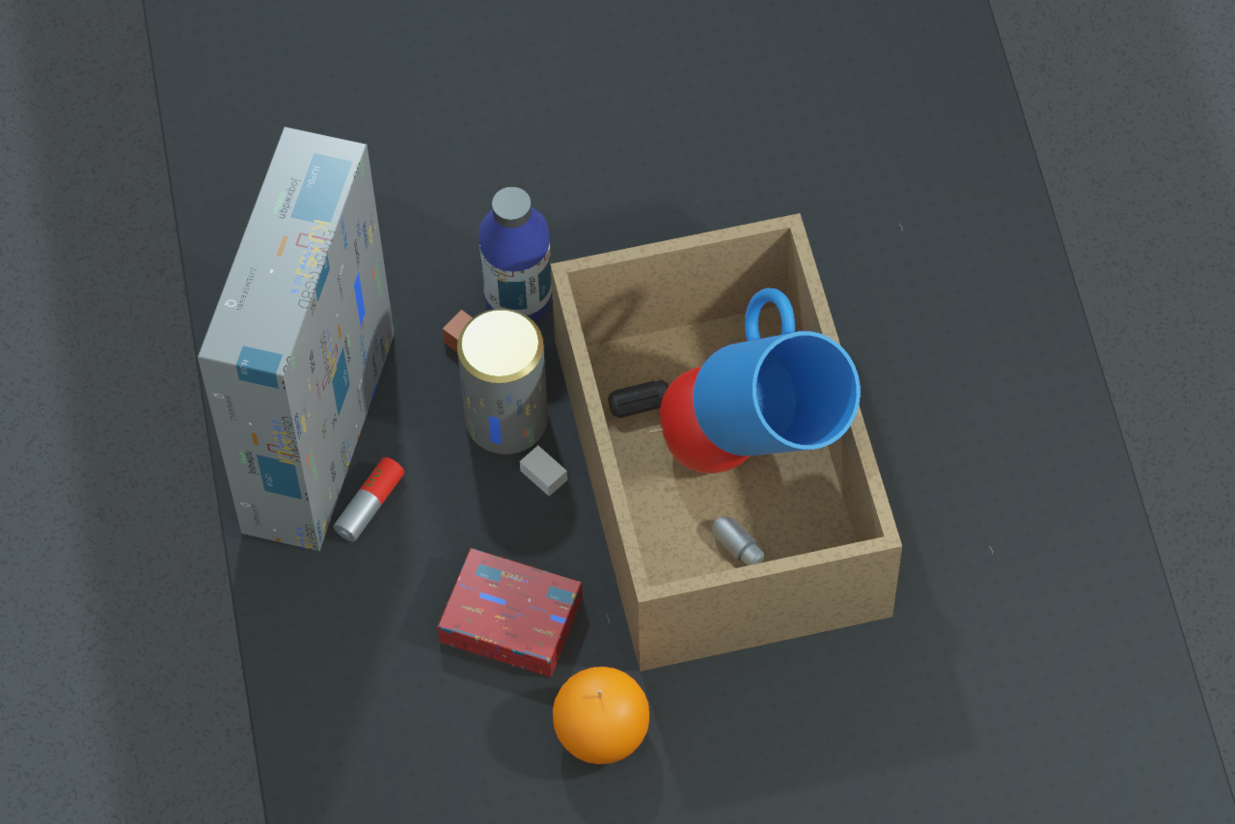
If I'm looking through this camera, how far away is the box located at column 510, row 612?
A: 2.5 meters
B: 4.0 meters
A: 2.5 meters
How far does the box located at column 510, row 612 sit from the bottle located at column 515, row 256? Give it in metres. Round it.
0.3 meters
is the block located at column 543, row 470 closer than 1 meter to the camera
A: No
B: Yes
A: No
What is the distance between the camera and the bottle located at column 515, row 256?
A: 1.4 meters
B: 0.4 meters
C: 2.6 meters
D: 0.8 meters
C: 2.6 meters
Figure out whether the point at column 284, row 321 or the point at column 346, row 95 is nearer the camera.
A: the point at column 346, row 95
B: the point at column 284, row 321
B: the point at column 284, row 321
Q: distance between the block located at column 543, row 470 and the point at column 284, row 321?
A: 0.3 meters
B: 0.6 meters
A: 0.3 meters
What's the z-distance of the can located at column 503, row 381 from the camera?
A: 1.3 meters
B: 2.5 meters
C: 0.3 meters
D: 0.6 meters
B: 2.5 meters
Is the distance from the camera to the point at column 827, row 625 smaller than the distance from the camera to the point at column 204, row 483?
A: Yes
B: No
A: Yes
